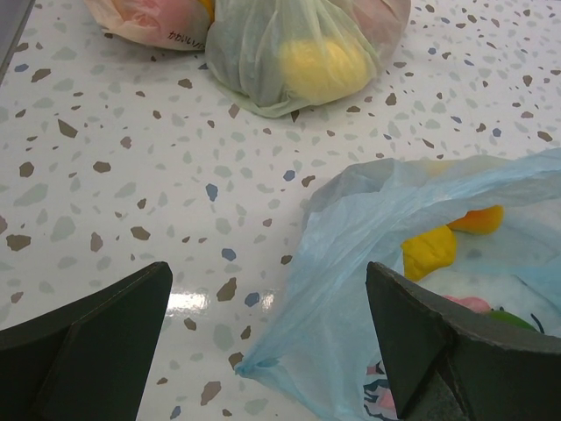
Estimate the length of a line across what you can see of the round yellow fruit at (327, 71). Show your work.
Physical span ~ 6.4 cm
Opposite edges: (326, 39), (328, 101)
Span in the image = sqrt((328 - 326)**2 + (101 - 39)**2) = 62 px
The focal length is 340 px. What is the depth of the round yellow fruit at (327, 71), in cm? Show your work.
Distance from the camera = focal length * physical span / span in the image = 340 * 6.4 / 62 = 35.1 cm
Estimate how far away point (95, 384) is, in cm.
8.8
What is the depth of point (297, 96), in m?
0.38
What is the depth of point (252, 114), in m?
0.42
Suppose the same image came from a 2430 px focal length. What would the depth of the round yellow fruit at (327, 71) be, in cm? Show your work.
Distance from the camera = focal length * physical span / span in the image = 2430 * 6.4 / 62 = 250.8 cm
